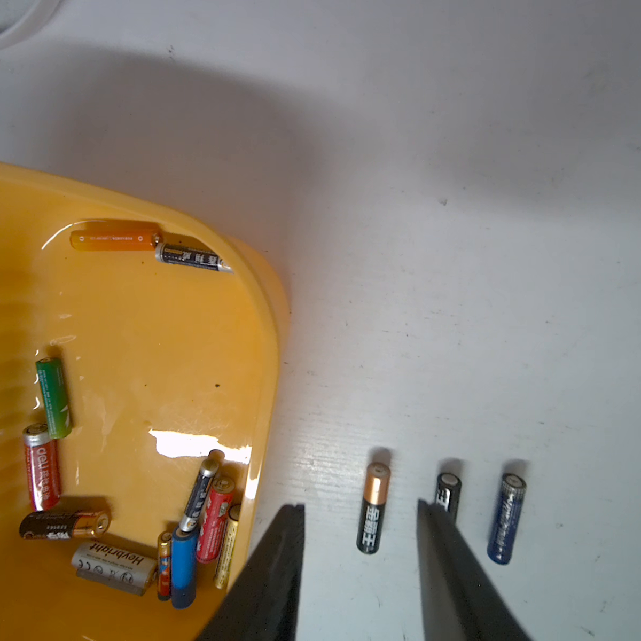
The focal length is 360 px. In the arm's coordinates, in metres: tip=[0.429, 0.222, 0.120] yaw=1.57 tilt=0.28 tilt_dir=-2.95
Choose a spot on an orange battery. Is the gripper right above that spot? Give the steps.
Orange battery: pixel (101, 234)
Spot straight below the gripper: (367, 378)
Error right in the picture ≈ -0.136 m
Error up in the picture ≈ 0.072 m
Picture right, in the arm's axes = (cos(yaw), sin(yaw)) = (cos(1.57), sin(1.57)) = (0.001, 1.000)
Picture up, in the arm's axes = (-sin(yaw), cos(yaw)) = (-1.000, 0.001)
Move = error right * picture right + error up * picture up = -0.136 * (0.001, 1.000) + 0.072 * (-1.000, 0.001) = (-0.072, -0.136) m
Goal = tip + move = (0.429, 0.222) + (-0.072, -0.136) = (0.357, 0.086) m
Distance to move = sqrt((-0.072)^2 + (-0.136)^2) = 0.154 m
Lined up (within 0.02 m)? 0.154 >= 0.02, so no
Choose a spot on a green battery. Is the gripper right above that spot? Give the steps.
Green battery: pixel (51, 368)
Spot straight below the gripper: (367, 378)
Error right in the picture ≈ -0.175 m
Error up in the picture ≈ 0.005 m
Picture right, in the arm's axes = (cos(yaw), sin(yaw)) = (cos(1.57), sin(1.57)) = (0.001, 1.000)
Picture up, in the arm's axes = (-sin(yaw), cos(yaw)) = (-1.000, 0.001)
Move = error right * picture right + error up * picture up = -0.175 * (0.001, 1.000) + 0.005 * (-1.000, 0.001) = (-0.005, -0.175) m
Goal = tip + move = (0.429, 0.222) + (-0.005, -0.175) = (0.424, 0.047) m
Distance to move = sqrt((-0.005)^2 + (-0.175)^2) = 0.175 m
Lined up (within 0.02 m)? 0.175 >= 0.02, so no
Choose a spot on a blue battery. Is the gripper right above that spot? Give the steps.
Blue battery: pixel (514, 486)
Spot straight below the gripper: (367, 378)
Error right in the picture ≈ 0.081 m
Error up in the picture ≈ -0.053 m
Picture right, in the arm's axes = (cos(yaw), sin(yaw)) = (cos(1.57), sin(1.57)) = (0.001, 1.000)
Picture up, in the arm's axes = (-sin(yaw), cos(yaw)) = (-1.000, 0.001)
Move = error right * picture right + error up * picture up = 0.081 * (0.001, 1.000) + (-0.053) * (-1.000, 0.001) = (0.053, 0.081) m
Goal = tip + move = (0.429, 0.222) + (0.053, 0.081) = (0.482, 0.303) m
Distance to move = sqrt(0.053^2 + 0.081^2) = 0.097 m
Lined up (within 0.02 m)? 0.097 >= 0.02, so no
